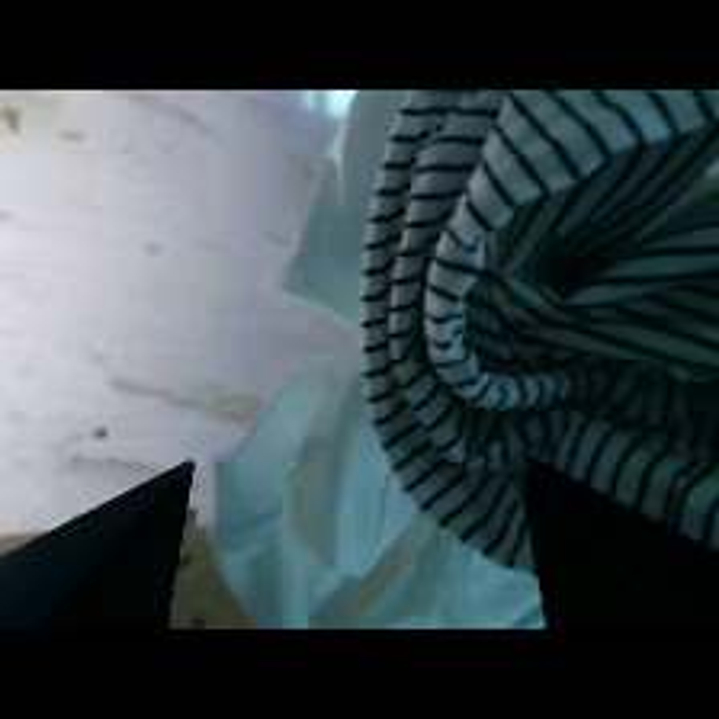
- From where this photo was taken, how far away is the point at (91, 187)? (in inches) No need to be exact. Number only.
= 11
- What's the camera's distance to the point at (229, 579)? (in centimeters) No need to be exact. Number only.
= 27
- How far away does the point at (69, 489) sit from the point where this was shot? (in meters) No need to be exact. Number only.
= 0.25
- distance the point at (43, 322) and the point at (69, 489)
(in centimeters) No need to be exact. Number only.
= 6
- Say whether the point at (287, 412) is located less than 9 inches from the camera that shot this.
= No.
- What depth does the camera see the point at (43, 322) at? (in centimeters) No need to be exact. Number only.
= 25
